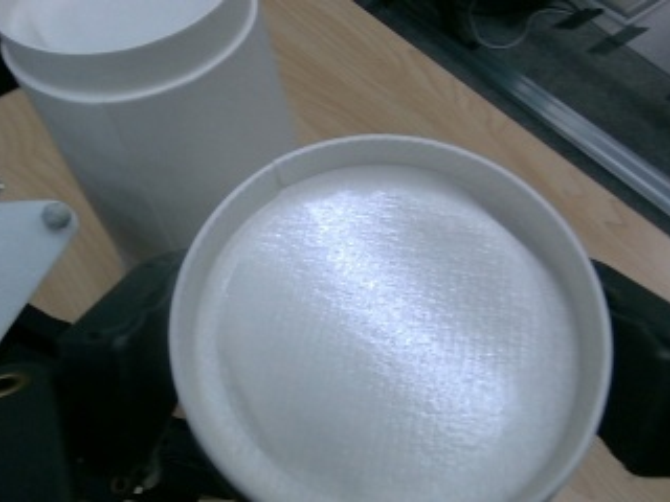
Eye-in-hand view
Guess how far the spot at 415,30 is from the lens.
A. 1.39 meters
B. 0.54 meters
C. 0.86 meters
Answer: A
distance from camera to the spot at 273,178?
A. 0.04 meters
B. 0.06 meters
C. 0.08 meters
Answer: C
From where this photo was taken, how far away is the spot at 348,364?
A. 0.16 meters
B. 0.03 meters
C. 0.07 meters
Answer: C
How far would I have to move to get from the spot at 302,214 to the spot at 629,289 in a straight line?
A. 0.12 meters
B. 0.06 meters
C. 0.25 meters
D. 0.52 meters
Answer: B
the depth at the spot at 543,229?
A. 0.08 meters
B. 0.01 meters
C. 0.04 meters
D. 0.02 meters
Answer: A
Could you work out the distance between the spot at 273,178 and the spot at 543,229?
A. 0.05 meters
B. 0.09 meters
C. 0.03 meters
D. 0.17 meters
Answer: A
